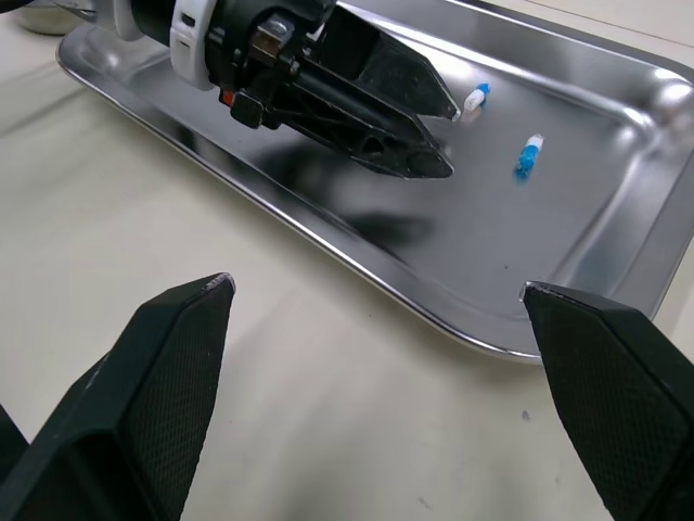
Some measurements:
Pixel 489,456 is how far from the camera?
12.6 cm.
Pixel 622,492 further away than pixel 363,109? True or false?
False.
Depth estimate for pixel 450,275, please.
16.7 cm.
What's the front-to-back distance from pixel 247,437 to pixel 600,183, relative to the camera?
7.6 cm.
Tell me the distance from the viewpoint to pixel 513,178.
20.6 cm.
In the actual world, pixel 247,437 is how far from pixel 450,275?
9.4 cm.
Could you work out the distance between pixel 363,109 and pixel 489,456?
12.8 cm.
